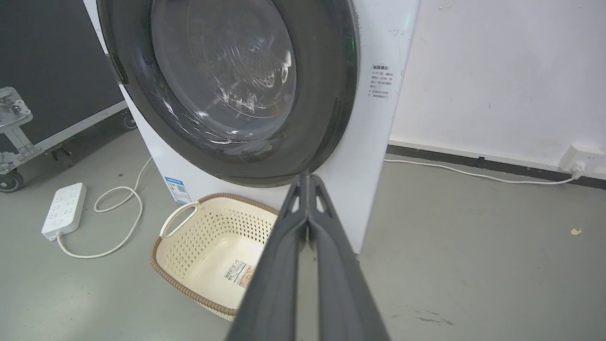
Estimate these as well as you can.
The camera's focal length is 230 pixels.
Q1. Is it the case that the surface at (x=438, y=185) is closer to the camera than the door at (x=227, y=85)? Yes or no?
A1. No.

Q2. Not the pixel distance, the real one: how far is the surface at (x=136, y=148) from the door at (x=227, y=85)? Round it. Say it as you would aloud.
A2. Ninety-one centimetres.

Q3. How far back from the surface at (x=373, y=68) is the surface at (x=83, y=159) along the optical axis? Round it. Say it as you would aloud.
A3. Seventy-two centimetres.

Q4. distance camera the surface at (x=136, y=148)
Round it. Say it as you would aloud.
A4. One hundred eleven centimetres.

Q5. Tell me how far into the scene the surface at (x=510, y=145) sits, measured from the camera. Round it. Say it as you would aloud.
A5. Eighty-two centimetres.

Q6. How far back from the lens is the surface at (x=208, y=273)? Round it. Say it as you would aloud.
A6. Sixty centimetres.

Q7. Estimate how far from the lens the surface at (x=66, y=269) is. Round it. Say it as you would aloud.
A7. Sixty-two centimetres.

